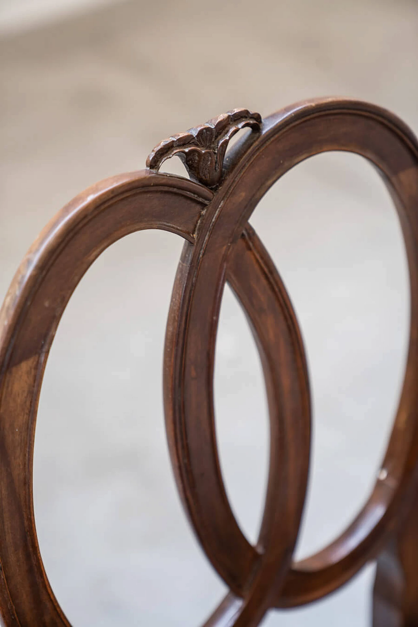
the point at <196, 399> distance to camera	81.2 cm.
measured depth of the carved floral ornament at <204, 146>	73.2 cm.
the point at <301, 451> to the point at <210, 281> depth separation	12.5 cm.
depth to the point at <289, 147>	79.9 cm.
